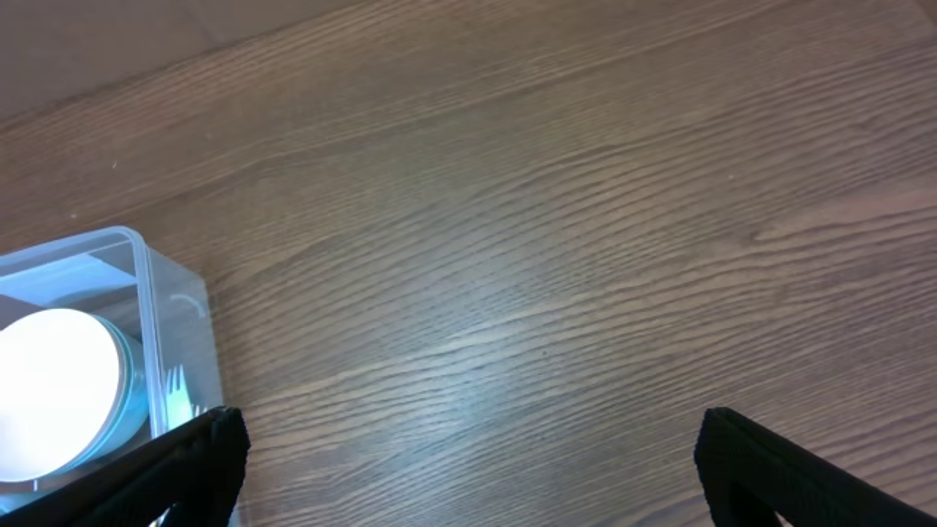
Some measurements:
Exercise: find the lateral displacement from the fingertips to the container near (92,273). 11.6 in to the left
gripper pushed 5 in where it points... still short of the container near (92,273)? yep
